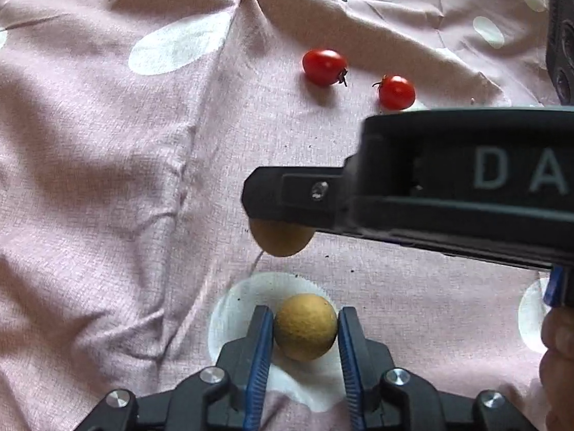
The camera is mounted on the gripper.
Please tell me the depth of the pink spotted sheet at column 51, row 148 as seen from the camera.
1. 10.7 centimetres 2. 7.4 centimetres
1
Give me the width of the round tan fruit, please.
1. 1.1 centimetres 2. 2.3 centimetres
2
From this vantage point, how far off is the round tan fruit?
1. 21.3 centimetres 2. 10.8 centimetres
2
